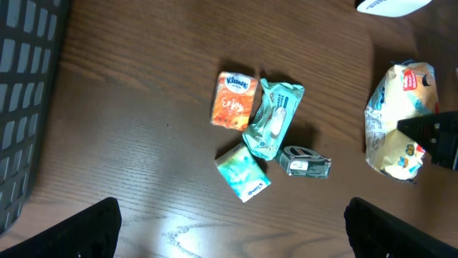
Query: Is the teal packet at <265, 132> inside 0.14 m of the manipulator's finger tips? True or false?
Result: False.
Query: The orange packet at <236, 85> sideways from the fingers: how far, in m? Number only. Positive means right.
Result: 0.008
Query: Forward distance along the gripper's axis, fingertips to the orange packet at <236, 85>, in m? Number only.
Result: 0.236
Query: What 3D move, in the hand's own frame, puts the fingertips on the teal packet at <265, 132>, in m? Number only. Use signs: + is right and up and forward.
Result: 0.049, -0.077, 0.222
